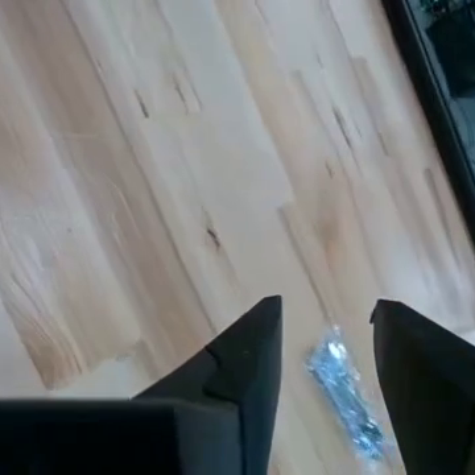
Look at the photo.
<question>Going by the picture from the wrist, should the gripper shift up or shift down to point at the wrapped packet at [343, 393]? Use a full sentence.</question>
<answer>In the camera picture, the vertical way to aim at the wrapped packet at [343, 393] is down.</answer>
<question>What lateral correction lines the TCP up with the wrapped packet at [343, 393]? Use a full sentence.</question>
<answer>To line the gripper up with the wrapped packet at [343, 393], it needs to move 0.024 metres right.</answer>
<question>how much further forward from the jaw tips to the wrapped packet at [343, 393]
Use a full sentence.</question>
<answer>Depth-wise, along the approach, the wrapped packet at [343, 393] lies in front of the fingers by 0.126 metres.</answer>
